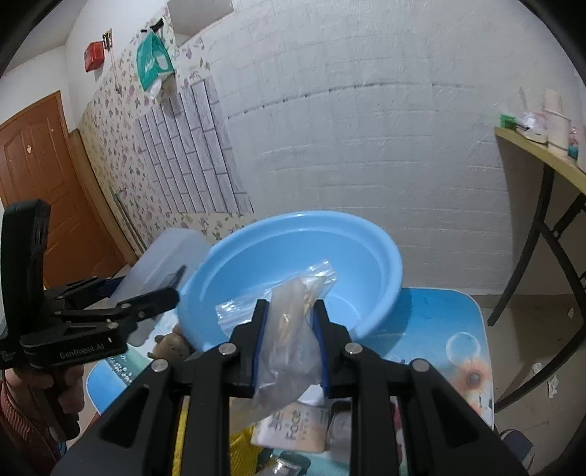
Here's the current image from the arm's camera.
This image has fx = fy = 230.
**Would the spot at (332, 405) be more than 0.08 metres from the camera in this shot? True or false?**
True.

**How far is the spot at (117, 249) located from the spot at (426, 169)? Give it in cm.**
245.0 centimetres.

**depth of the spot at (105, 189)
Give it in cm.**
139.6 centimetres.

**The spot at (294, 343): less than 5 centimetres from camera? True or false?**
False.

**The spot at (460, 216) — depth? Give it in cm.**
57.8 centimetres.

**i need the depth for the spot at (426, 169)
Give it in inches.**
21.8 inches.

